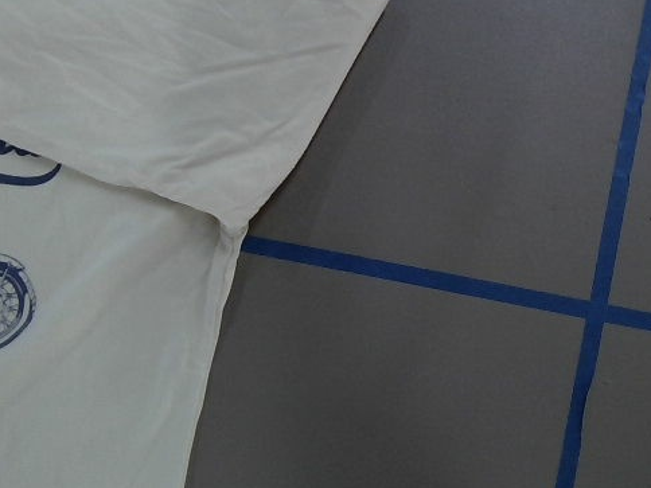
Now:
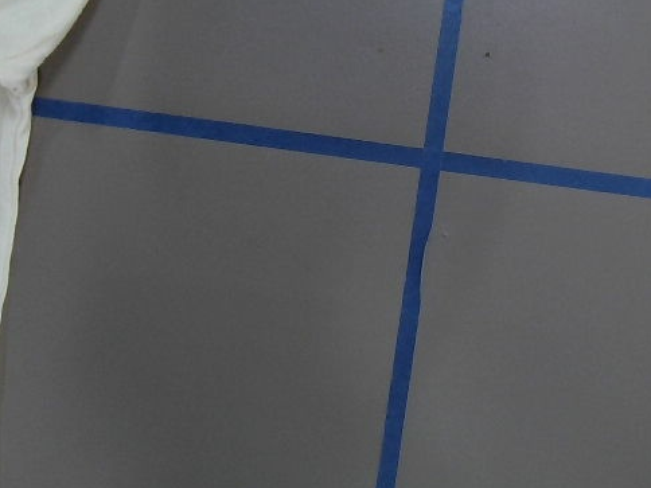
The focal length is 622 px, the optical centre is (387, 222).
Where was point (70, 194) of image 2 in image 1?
[267, 323]
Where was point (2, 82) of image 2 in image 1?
[225, 227]
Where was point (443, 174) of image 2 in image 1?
[606, 325]
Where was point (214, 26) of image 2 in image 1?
[406, 180]
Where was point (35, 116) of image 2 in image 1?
[243, 252]
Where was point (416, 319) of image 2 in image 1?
[576, 460]
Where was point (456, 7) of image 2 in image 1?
[624, 174]
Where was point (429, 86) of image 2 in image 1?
[597, 244]
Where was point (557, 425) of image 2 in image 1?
out of view
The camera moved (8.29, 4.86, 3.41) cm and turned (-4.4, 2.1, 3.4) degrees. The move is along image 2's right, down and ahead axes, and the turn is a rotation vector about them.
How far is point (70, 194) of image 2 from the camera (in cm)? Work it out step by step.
Match in image 1: (267, 323)
Lens distortion: small
Without the rotation = (267, 323) rotated by (4.4, -2.1, -3.4) degrees = (249, 283)
Shift in x = 249 - 70 = 179 px
Pixels from centre = 249 - 387 = -138 px
Depth = (focal length * move right - pixels from centre * move ahead) / shift = (622 * 8.29 - (-138) * 3.41) / 179 = (5156.38 - (-470.58)) / 179 = 5626.96 / 179 = 31.4 cm
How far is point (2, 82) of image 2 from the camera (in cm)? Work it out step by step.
Match in image 1: (225, 227)
Lens distortion: small
Without the rotation = (225, 227) rotated by (4.4, -2.1, -3.4) degrees = (199, 189)
Shift in x = 199 - 2 = 197 px
Pixels from centre = 199 - 387 = -188 px
Depth = (focal length * move right - pixels from centre * move ahead) / shift = (622 * 8.29 - (-188) * 3.41) / 197 = (5156.38 - (-641.08)) / 197 = 5797.46 / 197 = 29.4 cm
